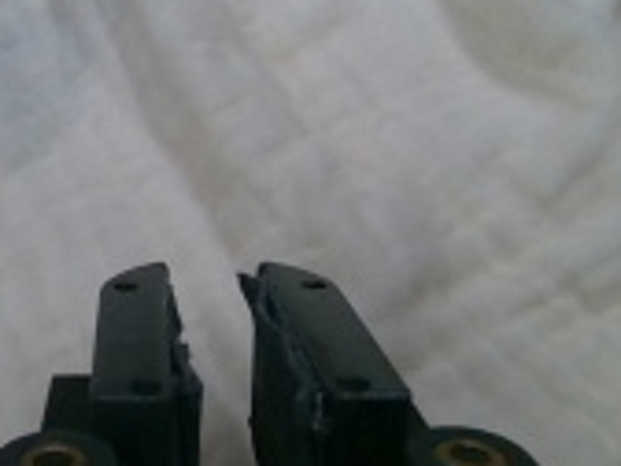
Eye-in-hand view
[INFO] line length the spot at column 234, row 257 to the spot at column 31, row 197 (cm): 3.8
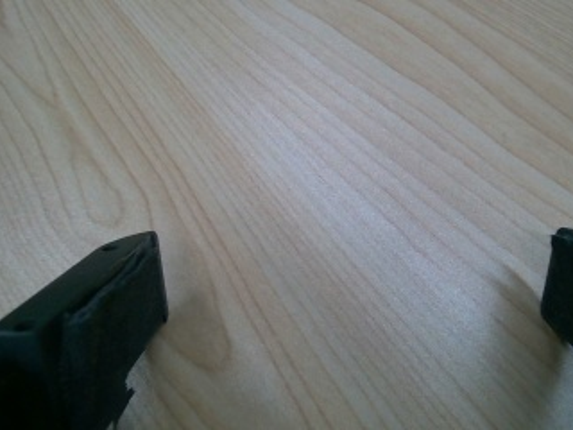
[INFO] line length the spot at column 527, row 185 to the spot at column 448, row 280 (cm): 3.9
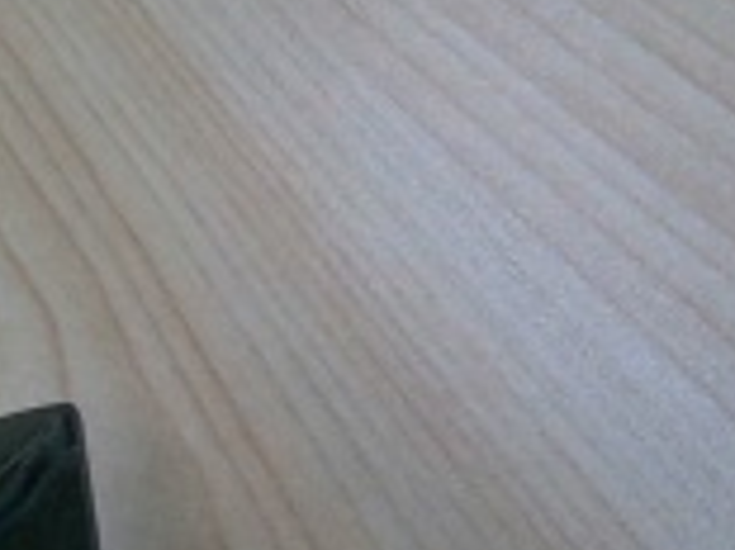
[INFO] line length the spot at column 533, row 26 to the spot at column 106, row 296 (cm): 6.1
